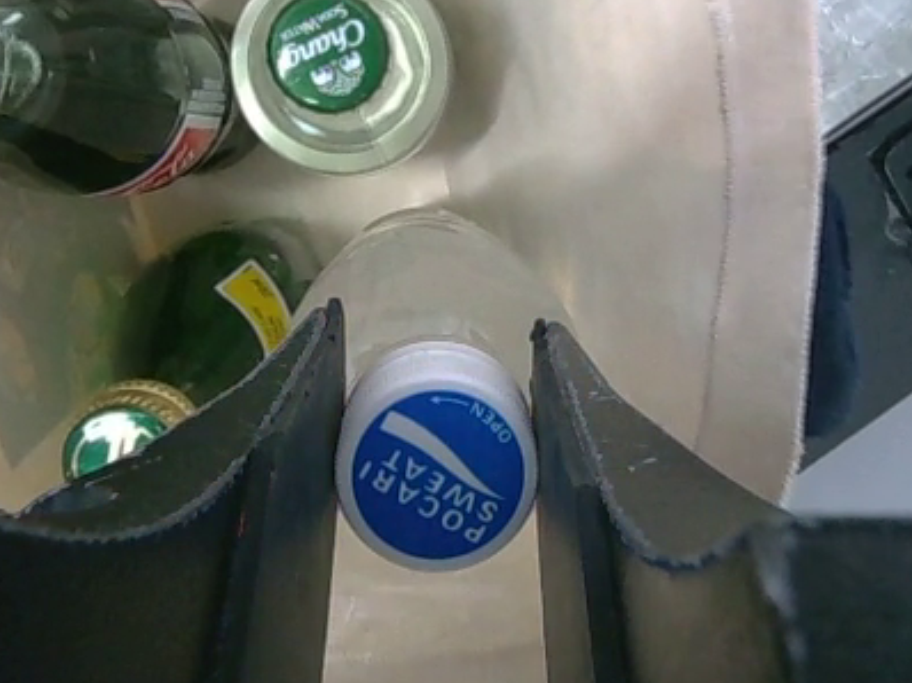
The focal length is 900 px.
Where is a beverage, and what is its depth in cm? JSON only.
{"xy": [342, 58], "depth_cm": 19.8}
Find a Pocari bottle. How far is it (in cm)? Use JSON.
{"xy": [434, 454], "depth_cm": 12.4}
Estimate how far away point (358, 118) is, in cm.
21.4
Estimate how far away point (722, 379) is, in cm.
13.0
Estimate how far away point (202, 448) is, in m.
0.089
